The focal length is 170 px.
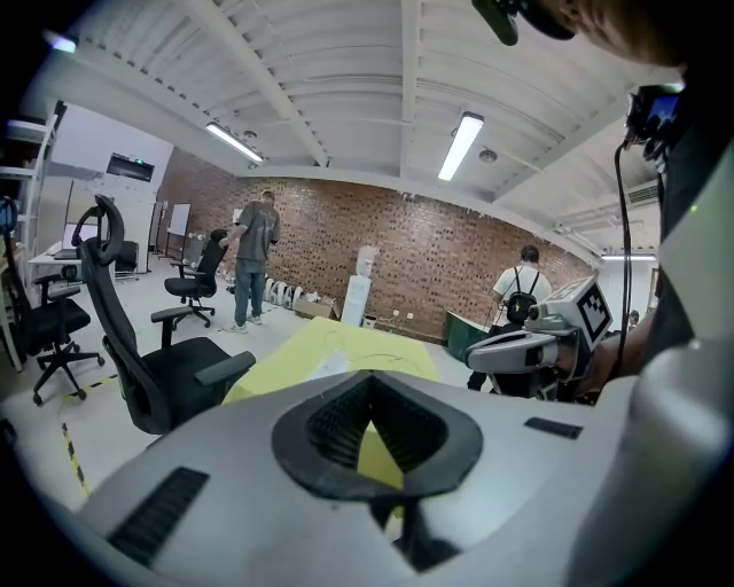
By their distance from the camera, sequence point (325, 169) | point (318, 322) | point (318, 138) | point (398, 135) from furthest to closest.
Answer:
point (325, 169)
point (318, 138)
point (398, 135)
point (318, 322)

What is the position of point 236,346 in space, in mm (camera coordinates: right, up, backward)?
(-1324, -606, -1447)

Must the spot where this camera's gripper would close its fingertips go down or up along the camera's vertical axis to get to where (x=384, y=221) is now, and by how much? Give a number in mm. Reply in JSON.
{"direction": "up", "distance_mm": 1157}

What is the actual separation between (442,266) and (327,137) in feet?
9.275

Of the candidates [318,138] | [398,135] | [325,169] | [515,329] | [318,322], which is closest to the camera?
[318,322]

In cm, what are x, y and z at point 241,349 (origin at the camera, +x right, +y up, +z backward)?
(-126.5, -62.2, -144.6)

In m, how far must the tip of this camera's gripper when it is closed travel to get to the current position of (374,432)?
0.344

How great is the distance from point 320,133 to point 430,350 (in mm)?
3853

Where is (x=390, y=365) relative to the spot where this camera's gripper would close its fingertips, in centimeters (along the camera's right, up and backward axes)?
(7.7, -24.9, -52.0)

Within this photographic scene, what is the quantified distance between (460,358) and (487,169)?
2.893 metres

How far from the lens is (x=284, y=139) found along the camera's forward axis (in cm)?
230.9

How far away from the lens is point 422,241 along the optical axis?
277.0 centimetres

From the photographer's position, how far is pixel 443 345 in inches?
112.46

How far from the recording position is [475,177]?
2292 millimetres

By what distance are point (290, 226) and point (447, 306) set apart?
126.15 inches

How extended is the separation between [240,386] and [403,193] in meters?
3.172

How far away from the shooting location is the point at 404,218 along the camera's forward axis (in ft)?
9.108

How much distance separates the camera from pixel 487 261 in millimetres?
2645

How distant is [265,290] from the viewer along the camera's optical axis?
283.7 centimetres

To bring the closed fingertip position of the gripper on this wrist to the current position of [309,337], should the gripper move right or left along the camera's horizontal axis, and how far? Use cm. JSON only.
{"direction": "left", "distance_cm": 25.7}

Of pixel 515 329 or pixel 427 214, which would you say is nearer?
pixel 515 329

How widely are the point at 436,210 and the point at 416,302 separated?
1603 mm

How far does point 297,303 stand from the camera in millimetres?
2658

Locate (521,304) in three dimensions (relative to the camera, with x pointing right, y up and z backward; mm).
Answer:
(1287, -149, -1179)

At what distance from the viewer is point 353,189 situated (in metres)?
2.836

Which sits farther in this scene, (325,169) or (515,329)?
(325,169)

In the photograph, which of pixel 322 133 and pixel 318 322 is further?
pixel 322 133
